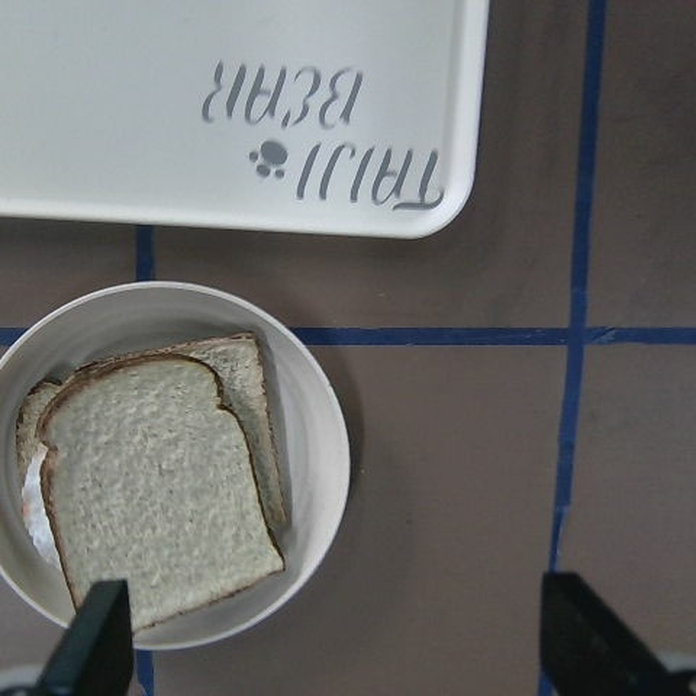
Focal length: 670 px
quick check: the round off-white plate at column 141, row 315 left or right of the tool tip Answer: Left.
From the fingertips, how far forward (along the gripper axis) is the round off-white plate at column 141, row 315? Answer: About 7.9 inches.
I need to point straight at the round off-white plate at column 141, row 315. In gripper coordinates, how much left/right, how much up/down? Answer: Left 3.4 inches, then up 2.1 inches.
